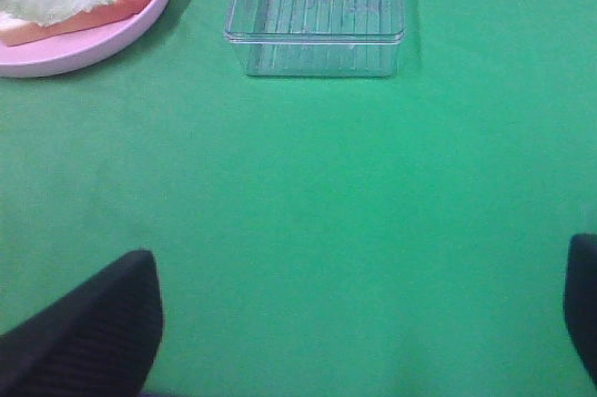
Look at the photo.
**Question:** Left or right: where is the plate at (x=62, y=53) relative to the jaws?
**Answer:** left

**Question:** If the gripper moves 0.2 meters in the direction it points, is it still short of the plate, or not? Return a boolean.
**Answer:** True

